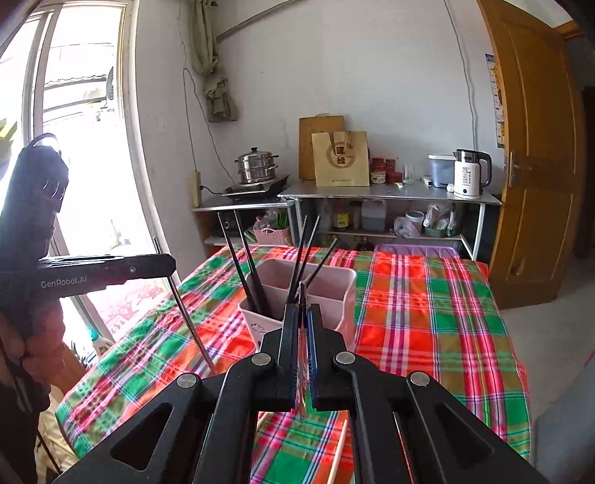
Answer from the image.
closer: the point at (404,276) or the point at (203,244) = point at (404,276)
the point at (344,238) z distance from camera (m) = 1.65
depth to the point at (398,126) (m) = 1.30
distance camera to the point at (317,181) (m) = 1.37
the point at (234,190) depth (m) = 1.42
the point at (180,258) distance to camera (m) = 1.46
